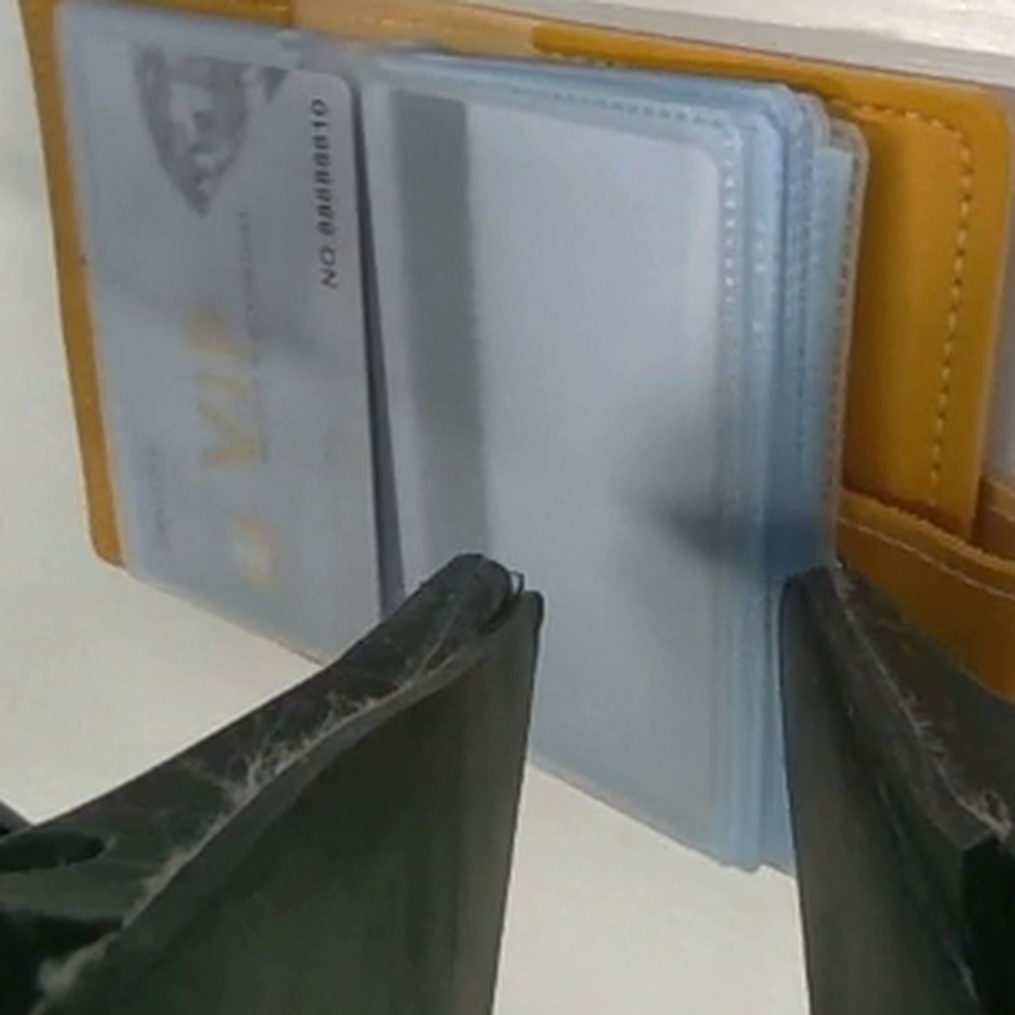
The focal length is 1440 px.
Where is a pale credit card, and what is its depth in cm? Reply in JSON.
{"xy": [213, 127], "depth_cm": 19.1}
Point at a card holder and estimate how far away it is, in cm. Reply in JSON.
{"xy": [947, 532], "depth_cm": 15.3}
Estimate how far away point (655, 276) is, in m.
0.154
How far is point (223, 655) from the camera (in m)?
0.255
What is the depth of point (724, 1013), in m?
0.211
